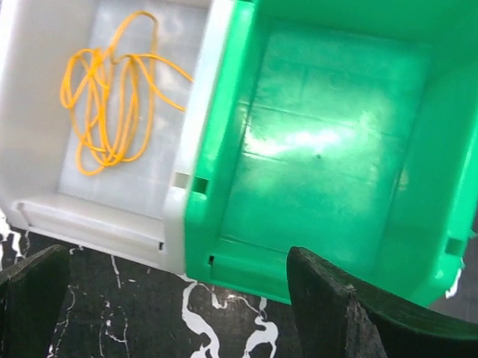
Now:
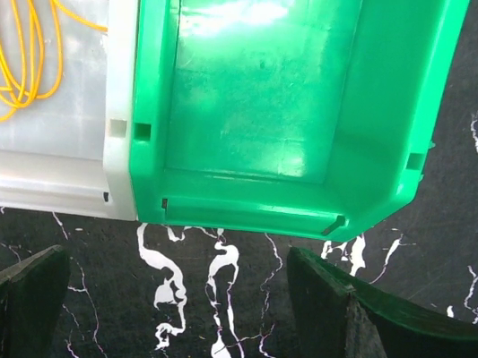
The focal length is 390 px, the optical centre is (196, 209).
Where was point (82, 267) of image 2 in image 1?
[127, 317]
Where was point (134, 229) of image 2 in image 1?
[181, 289]
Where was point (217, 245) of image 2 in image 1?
[257, 320]
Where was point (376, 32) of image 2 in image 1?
[425, 136]
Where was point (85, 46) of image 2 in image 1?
[170, 125]
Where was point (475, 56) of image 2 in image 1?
out of view
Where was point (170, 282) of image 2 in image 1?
[206, 350]
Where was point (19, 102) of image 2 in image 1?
[107, 161]
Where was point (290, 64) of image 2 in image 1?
[343, 159]
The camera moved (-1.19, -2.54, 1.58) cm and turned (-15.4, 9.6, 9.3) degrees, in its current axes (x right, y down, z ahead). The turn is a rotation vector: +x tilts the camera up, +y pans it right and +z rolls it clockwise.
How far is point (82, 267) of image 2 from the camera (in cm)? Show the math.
Same point in image 1: (127, 317)
Lens distortion: small
With the camera's turn undone = (127, 317) rotated by (15.4, -9.6, -9.3) degrees = (71, 227)
Shift in y = 227 - 267 = -40 px
Pixels from centre = 227 - 209 = 18 px
Depth = (focal length * move down - pixels from centre * move ahead) / shift = (390 * (-2.54) - 18 * 1.58) / (-40) = (-990.6 - 28.44) / (-40) = -1019.04 / (-40) = 25.5 cm
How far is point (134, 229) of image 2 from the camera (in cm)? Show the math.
Same point in image 1: (181, 289)
Lens distortion: small
With the camera's turn undone = (181, 289) rotated by (15.4, -9.6, -9.3) degrees = (120, 190)
Shift in y = 190 - 229 = -39 px
Pixels from centre = 190 - 209 = -19 px
Depth = (focal length * move down - pixels from centre * move ahead) / shift = (390 * (-2.54) - (-19) * 1.58) / (-39) = (-990.6 - (-30.02)) / (-39) = -960.58 / (-39) = 24.6 cm
